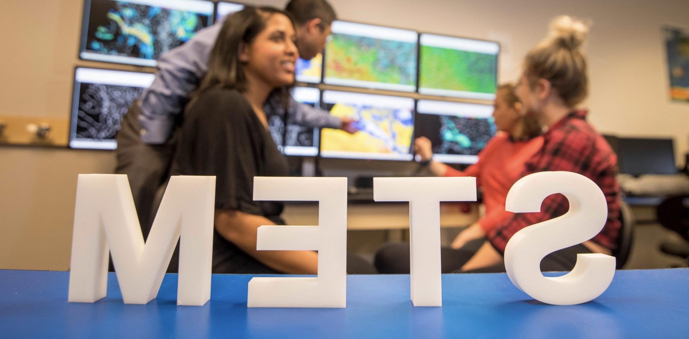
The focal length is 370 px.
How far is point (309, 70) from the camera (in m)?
2.559
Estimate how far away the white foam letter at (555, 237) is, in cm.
61.4
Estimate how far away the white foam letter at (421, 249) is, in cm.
60.4
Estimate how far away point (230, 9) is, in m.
2.377
